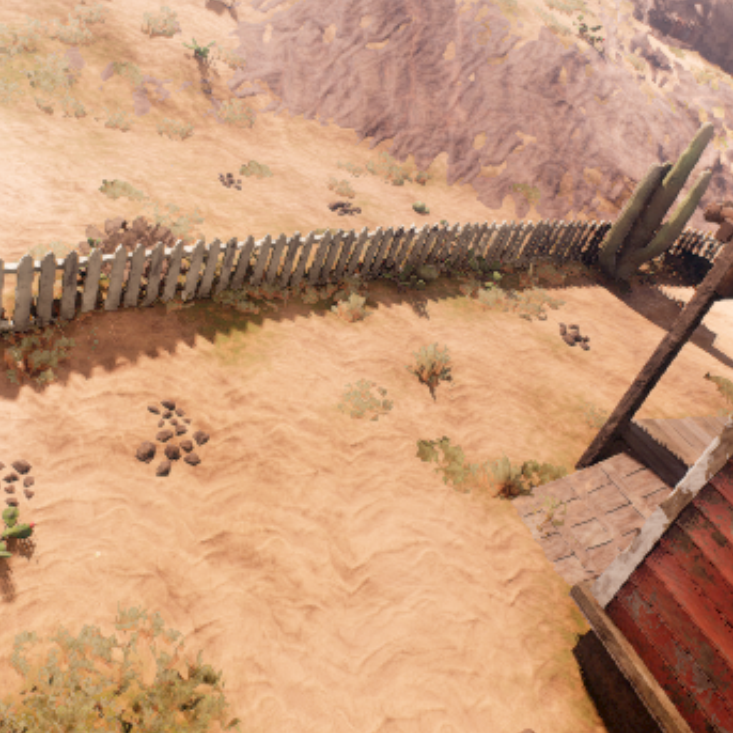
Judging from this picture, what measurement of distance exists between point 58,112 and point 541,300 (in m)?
9.14

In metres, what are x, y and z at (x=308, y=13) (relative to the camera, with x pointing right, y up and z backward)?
(-1.46, 8.82, -16.11)

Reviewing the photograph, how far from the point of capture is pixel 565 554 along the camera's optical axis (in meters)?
7.14

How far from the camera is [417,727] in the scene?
18.2 ft

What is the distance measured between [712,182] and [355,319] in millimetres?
15217

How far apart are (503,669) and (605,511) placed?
2232mm

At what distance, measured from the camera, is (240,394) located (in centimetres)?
763

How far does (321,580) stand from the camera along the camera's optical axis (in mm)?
6225

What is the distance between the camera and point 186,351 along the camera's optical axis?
775 cm

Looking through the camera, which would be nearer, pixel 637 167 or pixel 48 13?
pixel 48 13

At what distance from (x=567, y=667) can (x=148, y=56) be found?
1280cm

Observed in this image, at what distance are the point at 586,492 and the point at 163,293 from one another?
526cm

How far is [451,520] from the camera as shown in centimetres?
700

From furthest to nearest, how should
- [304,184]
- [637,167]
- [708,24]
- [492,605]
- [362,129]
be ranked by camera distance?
[708,24] > [637,167] > [362,129] > [304,184] > [492,605]

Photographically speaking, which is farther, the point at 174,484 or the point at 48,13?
the point at 48,13

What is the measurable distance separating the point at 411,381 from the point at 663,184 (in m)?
7.51

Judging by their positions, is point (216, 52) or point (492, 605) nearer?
point (492, 605)

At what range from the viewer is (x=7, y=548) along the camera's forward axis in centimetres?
537

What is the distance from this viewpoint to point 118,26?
1333 cm

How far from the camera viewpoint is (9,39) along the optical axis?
1195 centimetres

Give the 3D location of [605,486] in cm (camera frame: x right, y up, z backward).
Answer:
(252, -123, -769)

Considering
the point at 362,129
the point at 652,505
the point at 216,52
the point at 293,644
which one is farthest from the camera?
the point at 362,129

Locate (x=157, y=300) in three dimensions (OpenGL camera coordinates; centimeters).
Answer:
(-252, 82, -799)
